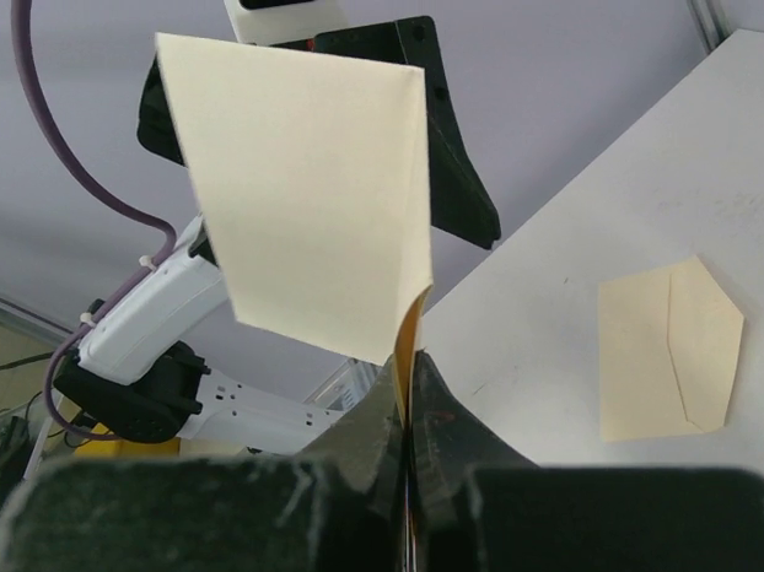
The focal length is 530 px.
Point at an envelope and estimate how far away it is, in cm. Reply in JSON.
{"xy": [668, 313], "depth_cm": 62.1}
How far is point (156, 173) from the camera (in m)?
0.70
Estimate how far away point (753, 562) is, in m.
0.03
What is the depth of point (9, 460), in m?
0.68
